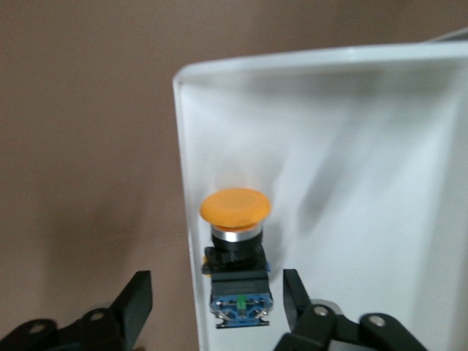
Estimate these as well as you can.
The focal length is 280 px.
Input: Length of the yellow button? Give it in meters.
Output: Measured along its longest side, the yellow button is about 0.041 m.
Input: Where along the depth axis is the yellow button, counting from the camera? Give it in meters.
Output: The camera is separated from the yellow button by 0.160 m.
